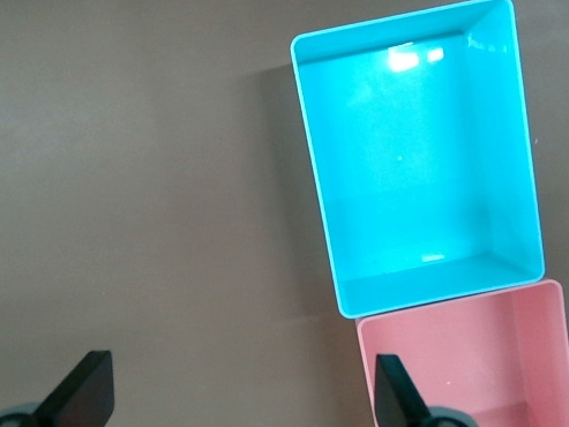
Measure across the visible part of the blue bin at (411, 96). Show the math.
Actual size: about 25.1 cm
Edge pixels: (315, 177), (527, 138)
Apparent size = sqrt((527 - 315)^2 + (177 - 138)^2) = 216 px
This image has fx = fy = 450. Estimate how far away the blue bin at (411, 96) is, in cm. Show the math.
Depth = focal length * actual size / apparent size = 450 * 25.1 / 216 = 52.3 cm
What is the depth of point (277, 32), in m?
0.571
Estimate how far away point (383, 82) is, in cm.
57.8
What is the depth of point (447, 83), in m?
0.578
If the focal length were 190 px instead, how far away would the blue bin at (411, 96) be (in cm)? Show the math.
Depth = focal length * actual size / apparent size = 190 * 25.1 / 216 = 22.1 cm
